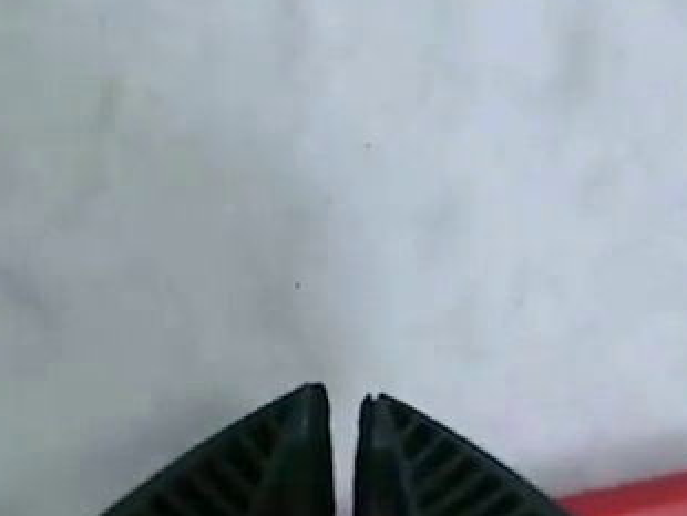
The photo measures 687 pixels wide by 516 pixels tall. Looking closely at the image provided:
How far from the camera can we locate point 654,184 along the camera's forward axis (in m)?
0.131

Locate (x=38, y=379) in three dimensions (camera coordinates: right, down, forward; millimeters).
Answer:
(-39, 15, 128)

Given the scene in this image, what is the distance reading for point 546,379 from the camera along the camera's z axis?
13.2 centimetres

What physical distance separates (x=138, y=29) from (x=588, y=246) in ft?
0.210

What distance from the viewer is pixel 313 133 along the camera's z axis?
0.421 feet

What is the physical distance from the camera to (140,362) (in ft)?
0.423

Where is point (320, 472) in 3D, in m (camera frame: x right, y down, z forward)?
(-0.003, 0.026, 0.119)

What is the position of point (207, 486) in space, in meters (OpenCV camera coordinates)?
(-0.014, 0.024, 0.106)

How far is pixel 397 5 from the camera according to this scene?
12.8 centimetres

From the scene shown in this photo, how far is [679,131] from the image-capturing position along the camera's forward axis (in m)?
0.131

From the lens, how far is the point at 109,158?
12.7cm

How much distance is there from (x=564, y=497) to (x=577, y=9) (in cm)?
6.5

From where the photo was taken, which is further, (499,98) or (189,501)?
(499,98)

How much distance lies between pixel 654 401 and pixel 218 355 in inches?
2.31

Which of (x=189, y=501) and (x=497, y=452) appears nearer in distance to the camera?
(x=189, y=501)

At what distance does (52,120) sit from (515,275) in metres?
0.062

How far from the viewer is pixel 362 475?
0.115 meters

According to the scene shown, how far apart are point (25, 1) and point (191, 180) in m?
0.029

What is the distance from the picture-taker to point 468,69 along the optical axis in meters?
0.129
